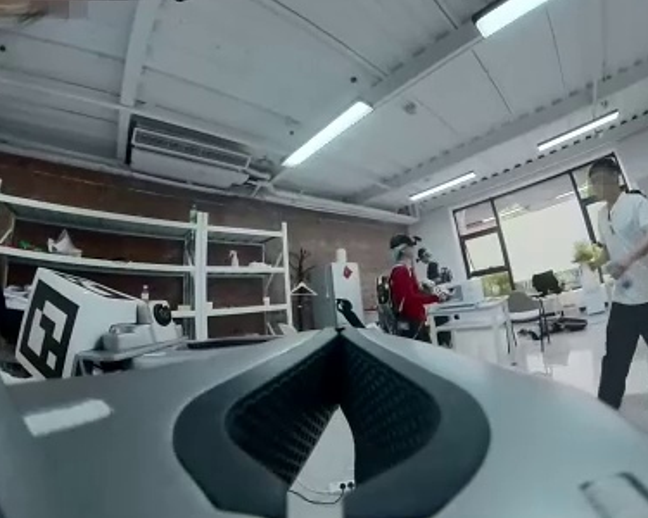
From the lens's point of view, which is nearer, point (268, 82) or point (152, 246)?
point (268, 82)

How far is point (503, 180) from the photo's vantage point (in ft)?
14.029

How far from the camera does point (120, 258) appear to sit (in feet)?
8.233

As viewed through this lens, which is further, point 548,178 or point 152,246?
point 548,178

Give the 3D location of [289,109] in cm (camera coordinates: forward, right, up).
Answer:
(229.9, -36.6, 145.7)

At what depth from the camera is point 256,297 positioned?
347.9cm

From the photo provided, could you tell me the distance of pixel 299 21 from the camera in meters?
1.336

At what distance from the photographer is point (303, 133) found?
9.001 ft

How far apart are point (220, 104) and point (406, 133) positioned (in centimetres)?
219.0

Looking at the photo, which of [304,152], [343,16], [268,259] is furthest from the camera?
[268,259]

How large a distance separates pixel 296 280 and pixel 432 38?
3.227 m

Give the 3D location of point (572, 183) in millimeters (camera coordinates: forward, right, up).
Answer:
(3498, 4605, 1169)

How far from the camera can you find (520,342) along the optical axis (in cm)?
306.5

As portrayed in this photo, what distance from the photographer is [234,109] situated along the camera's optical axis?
223.1cm

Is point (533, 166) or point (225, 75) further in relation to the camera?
point (533, 166)

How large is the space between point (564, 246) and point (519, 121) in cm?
280.0

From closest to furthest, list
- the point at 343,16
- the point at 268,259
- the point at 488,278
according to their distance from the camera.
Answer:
the point at 343,16, the point at 268,259, the point at 488,278

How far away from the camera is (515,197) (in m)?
4.403

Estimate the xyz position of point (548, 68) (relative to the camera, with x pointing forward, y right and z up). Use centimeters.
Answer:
(161.9, 227.1, 181.2)

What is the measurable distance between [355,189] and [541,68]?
3.427 meters

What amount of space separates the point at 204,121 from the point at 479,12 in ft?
8.430

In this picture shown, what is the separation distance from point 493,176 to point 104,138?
6.305 m

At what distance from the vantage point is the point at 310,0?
3.861 feet
